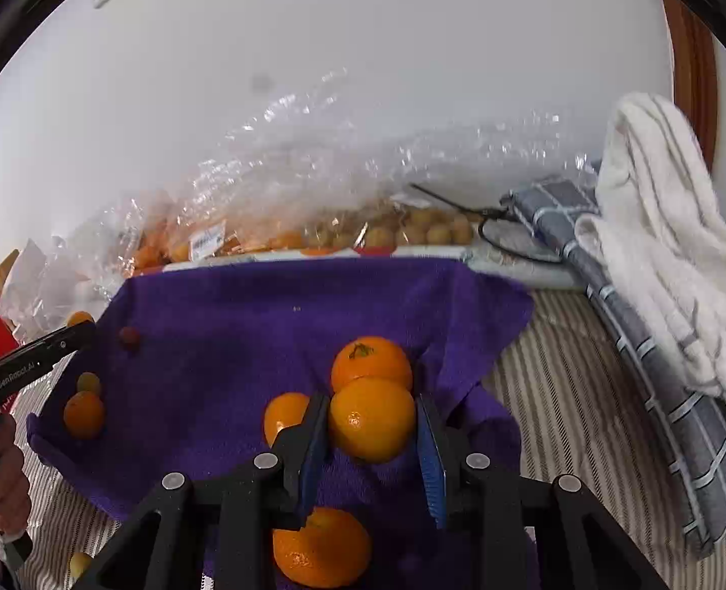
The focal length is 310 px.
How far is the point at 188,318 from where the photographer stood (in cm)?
24.5

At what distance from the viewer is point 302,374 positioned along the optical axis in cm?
18.5

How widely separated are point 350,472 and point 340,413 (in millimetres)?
54

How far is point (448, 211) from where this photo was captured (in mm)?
282

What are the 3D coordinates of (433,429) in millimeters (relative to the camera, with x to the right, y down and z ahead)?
(22, 41, 87)

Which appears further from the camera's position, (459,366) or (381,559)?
(459,366)

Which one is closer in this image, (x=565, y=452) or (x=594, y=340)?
(x=565, y=452)

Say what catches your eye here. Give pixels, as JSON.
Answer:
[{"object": "checked cloth", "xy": [642, 333]}, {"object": "white towel", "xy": [668, 231]}]

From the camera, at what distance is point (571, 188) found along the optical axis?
0.713 ft

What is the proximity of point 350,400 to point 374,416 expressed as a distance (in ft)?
0.036

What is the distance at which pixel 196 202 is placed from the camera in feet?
1.008

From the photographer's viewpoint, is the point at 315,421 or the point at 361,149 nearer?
the point at 315,421

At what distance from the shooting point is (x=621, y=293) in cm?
13.6

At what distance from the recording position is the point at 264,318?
23.2 cm

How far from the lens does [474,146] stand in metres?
0.213

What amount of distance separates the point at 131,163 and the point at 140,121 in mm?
72

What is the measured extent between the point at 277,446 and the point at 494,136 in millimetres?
239

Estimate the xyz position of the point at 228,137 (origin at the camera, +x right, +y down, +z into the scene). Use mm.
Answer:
(-163, -194, 319)
